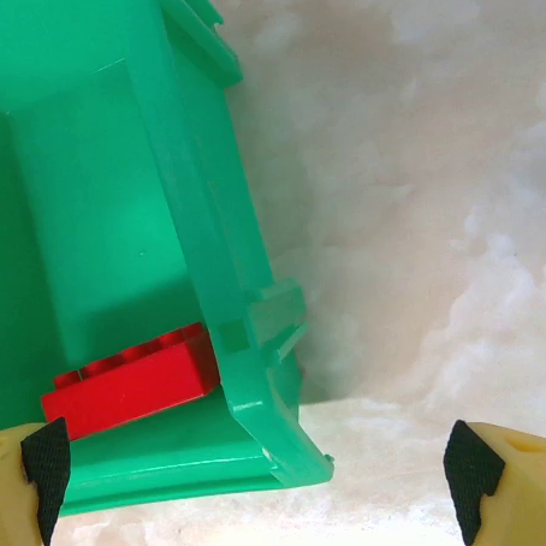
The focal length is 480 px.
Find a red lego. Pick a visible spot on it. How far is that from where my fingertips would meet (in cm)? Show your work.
Where the fingertips would meet: pixel (255, 447), depth ≈ 9.3 cm
Red lego: pixel (165, 372), depth ≈ 15.9 cm
Ahead = object depth − fingertip depth = 15.9 − 9.3 = 6.6 cm
Right of the fingertips ≈ -3.0 cm
Down from the fingertips ≈ 0.0 cm
Distance = √(ahead² + right² + down²) = √(6.6² + (-3.0)² + 0.0²) = 7.2 cm
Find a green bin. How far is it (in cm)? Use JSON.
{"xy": [61, 215], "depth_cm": 20.4}
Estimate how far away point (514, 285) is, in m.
0.157
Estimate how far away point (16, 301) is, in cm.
18.8
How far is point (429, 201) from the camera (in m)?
0.164
